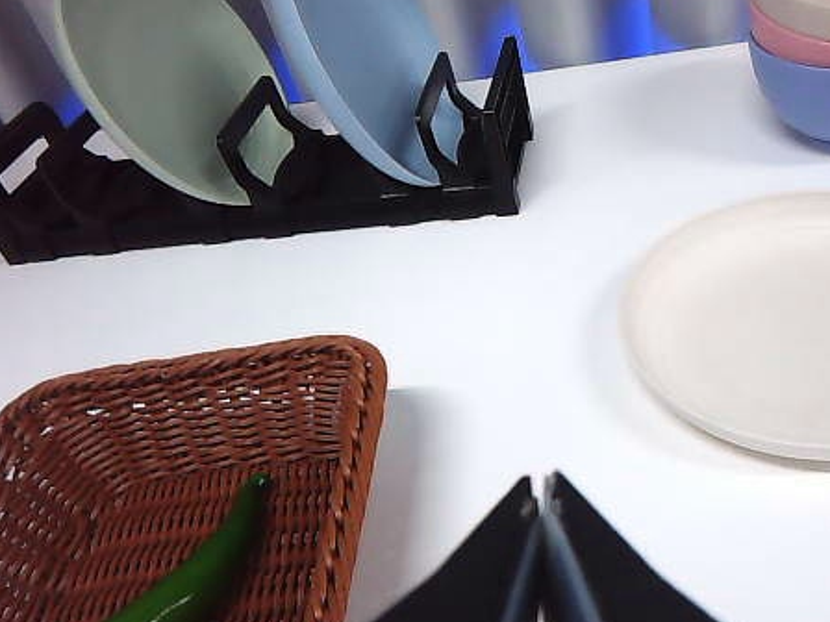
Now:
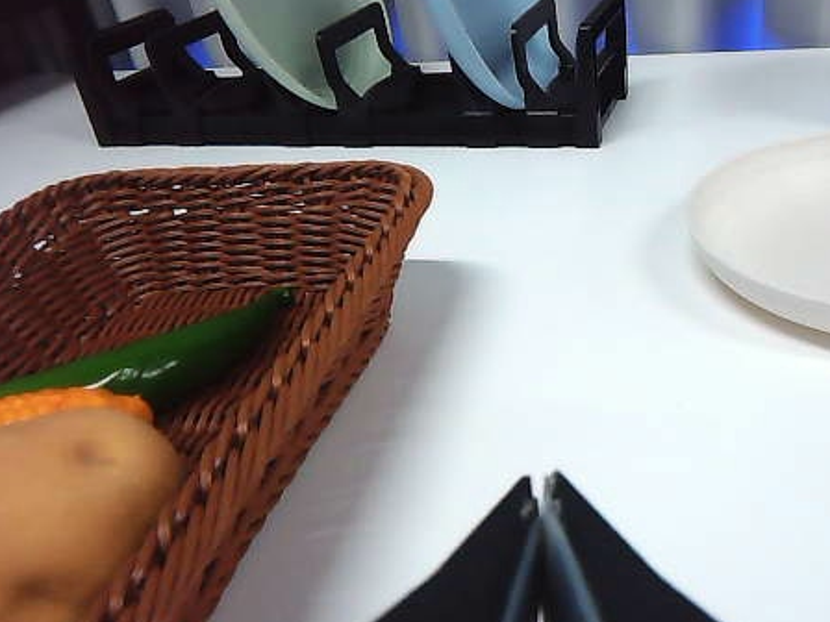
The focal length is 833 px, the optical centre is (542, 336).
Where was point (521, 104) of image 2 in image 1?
[436, 183]
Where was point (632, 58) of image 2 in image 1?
[530, 83]
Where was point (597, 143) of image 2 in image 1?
[516, 208]
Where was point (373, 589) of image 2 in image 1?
out of view
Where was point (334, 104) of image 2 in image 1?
[246, 201]
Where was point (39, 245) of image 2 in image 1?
[11, 474]
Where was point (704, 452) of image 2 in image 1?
hidden
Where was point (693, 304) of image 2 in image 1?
[640, 416]
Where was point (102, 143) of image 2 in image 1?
[12, 262]
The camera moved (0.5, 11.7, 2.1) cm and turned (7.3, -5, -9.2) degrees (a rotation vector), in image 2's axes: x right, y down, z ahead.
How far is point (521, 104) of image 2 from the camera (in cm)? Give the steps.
Same point in image 1: (436, 183)
Lens distortion: small
With the camera's turn undone = (436, 183) rotated by (-7.3, 5, 9.2) degrees = (527, 282)
Parallax in y = 282 − 104 = 178 px
Pixels from centre = 282 − 336 = -54 px
Depth = (focal length × move down − pixels from centre × move ahead) ÷ parallax = (833 × 11.7 − (-54) × 2.1) ÷ 178 = (9746.1 − (-113.4)) ÷ 178 = 9859.5 ÷ 178 = 55.4 cm
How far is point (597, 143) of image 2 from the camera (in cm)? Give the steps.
Same point in image 1: (516, 208)
Lens distortion: small
With the camera's turn undone = (516, 208) rotated by (-7.3, 5, 9.2) degrees = (601, 318)
Parallax in y = 318 − 143 = 175 px
Pixels from centre = 318 − 336 = -18 px
Depth = (focal length × move down − pixels from centre × move ahead) ÷ parallax = (833 × 11.7 − (-18) × 2.1) ÷ 175 = (9746.1 − (-37.8)) ÷ 175 = 9783.9 ÷ 175 = 55.9 cm
